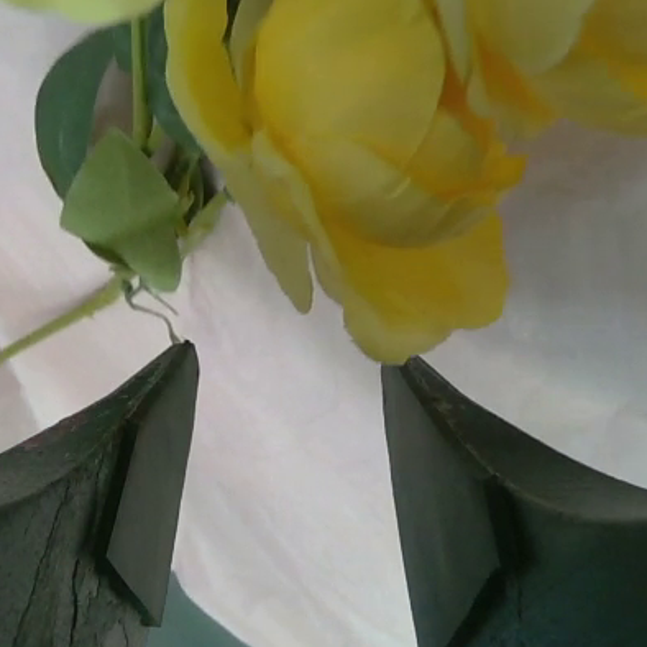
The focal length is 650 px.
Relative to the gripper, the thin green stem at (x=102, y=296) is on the left.
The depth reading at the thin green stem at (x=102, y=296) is 25.9 cm.
